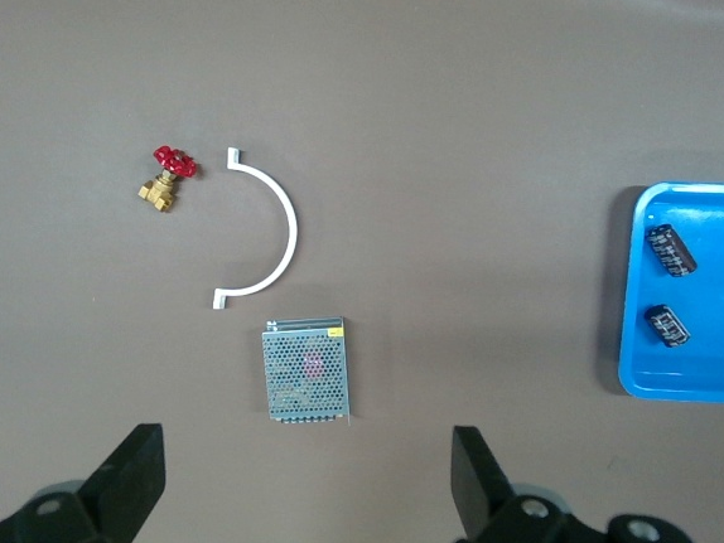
Input: Would the hand remain short of the perforated metal power supply following a 190 millimetres forward move along its axis?
Output: Yes
Input: What left-right shift would put the TCP in line with the perforated metal power supply?
Output: 31 millimetres to the left
